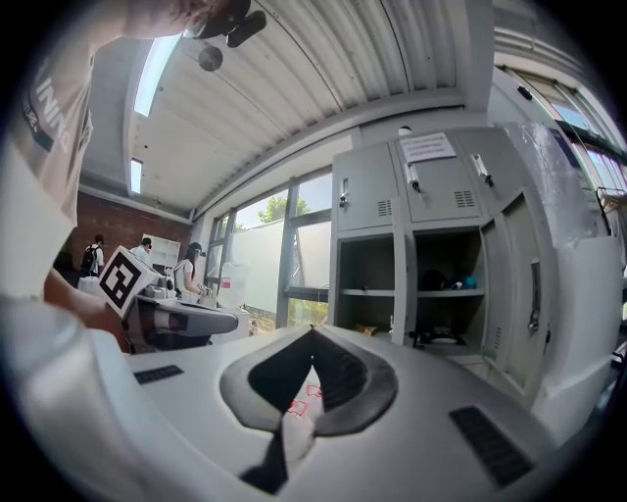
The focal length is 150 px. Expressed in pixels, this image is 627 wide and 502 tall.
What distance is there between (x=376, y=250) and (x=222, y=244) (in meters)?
2.920

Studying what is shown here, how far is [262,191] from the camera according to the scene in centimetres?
226.9

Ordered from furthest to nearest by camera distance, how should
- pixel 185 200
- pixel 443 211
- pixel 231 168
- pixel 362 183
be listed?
1. pixel 185 200
2. pixel 231 168
3. pixel 362 183
4. pixel 443 211

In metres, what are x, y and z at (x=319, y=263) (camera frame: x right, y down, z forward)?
(0.060, 0.127, 1.557)

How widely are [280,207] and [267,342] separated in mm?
2116

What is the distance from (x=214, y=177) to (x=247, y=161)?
2.781ft

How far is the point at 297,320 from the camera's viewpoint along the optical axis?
5.097 ft

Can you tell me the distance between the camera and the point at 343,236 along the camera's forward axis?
0.596 meters

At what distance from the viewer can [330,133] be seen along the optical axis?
1353 millimetres

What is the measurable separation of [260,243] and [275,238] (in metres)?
0.327

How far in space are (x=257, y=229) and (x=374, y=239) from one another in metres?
2.020

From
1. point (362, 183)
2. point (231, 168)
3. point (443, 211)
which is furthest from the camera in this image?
point (231, 168)

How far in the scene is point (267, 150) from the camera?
1784 millimetres

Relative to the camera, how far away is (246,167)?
2.027m

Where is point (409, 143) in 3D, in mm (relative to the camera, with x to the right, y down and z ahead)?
(422, -480, 507)

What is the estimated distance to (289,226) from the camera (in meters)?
1.765

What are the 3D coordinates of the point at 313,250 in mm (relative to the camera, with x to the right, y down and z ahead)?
(-3, -8, 1621)

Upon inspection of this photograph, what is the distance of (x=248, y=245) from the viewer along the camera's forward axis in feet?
7.416

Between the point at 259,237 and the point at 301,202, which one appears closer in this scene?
the point at 301,202

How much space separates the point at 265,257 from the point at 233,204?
149.4cm

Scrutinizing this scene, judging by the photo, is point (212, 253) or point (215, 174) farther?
point (212, 253)

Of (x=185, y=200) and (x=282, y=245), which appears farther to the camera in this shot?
(x=185, y=200)

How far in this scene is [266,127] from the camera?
1439mm
